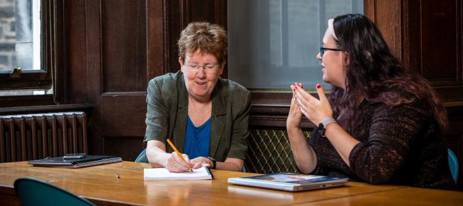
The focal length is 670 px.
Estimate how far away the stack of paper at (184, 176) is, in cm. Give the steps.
Edges: (143, 174), (211, 173)
Actual size ~ 27.1 cm
Apparent size = sqrt((211 - 143)**2 + (174 - 173)**2) = 68 px
Distance = focal length * actual size / apparent size = 670 * 27.1 / 68 = 267.0 cm
